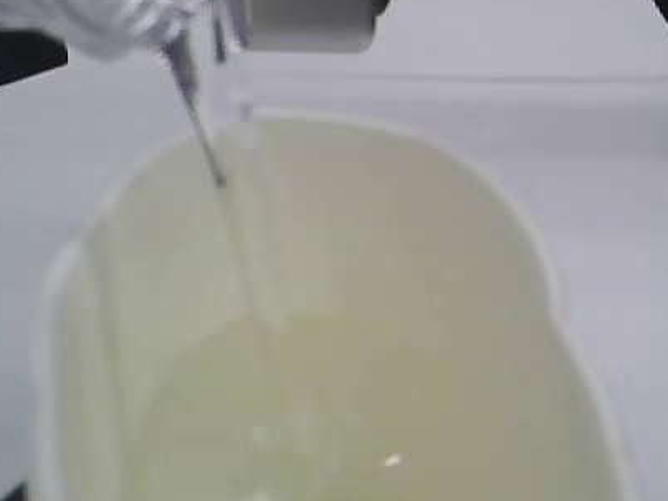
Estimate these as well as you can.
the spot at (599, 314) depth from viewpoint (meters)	0.295
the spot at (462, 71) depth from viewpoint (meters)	0.436
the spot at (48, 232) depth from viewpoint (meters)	0.328
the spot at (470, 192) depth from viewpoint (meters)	0.333
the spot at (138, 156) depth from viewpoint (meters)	0.372
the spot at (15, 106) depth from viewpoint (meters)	0.407
